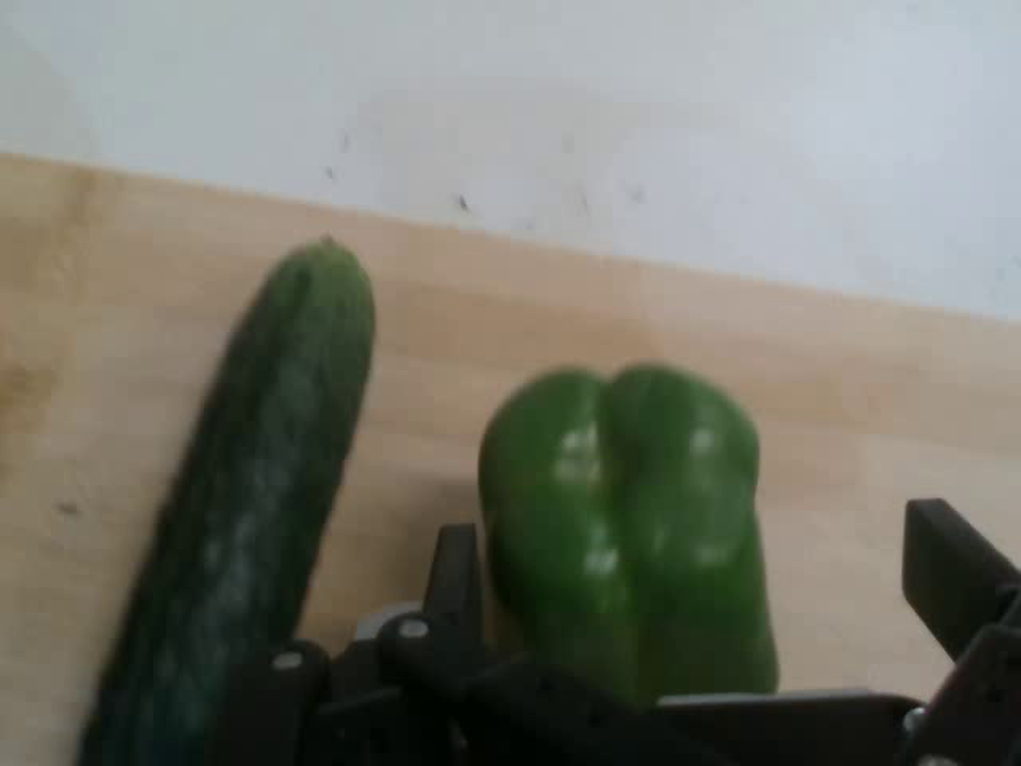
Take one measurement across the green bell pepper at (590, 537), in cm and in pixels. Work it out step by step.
Physical size ≈ 5.4 cm
Edge pixels: (487, 546), (756, 523)
Size in the image = √((756 - 487)² + (546 - 523)²) = 270 px
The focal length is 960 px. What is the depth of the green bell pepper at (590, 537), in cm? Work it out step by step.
Distance from the camera = focal length × physical size / size in the image = 960 × 5.4 / 270 = 19.2 cm
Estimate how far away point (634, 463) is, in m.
0.192
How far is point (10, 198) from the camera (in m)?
0.293
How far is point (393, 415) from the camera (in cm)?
27.3
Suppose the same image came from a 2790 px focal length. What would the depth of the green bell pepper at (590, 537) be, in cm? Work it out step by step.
Distance from the camera = focal length × physical size / size in the image = 2790 × 5.4 / 270 = 55.8 cm
